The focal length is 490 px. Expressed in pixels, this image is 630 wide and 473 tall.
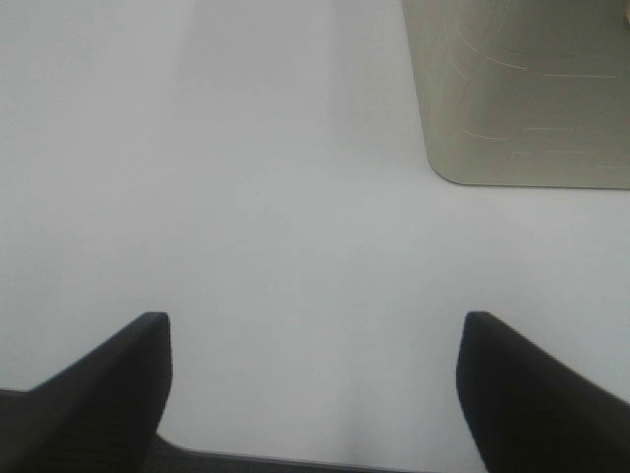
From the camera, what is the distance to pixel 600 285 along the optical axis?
38.0 cm

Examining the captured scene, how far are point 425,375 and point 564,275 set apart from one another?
14.2 centimetres

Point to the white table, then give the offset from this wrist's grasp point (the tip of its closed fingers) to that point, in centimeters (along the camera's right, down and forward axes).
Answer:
(295, 197), offset (-1.7, -5.0, 29.7)

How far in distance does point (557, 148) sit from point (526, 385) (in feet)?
1.12

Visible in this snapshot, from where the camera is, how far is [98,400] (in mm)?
83

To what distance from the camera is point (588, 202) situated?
425 mm

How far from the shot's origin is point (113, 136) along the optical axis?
44.8cm

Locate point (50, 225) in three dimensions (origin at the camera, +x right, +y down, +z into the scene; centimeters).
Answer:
(-20.9, 0.4, 39.3)

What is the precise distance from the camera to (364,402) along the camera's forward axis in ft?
1.07

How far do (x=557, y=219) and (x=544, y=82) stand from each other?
0.442 ft

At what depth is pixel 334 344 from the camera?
0.35m

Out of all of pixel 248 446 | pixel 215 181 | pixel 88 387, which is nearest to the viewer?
pixel 88 387

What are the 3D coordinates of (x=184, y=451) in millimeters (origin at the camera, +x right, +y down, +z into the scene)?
(-81, 144, 307)

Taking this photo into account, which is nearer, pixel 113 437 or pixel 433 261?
pixel 113 437

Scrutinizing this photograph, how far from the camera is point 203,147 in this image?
445 millimetres

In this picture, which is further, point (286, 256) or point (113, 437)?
point (286, 256)

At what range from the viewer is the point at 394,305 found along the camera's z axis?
365 mm

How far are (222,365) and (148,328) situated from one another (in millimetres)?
246
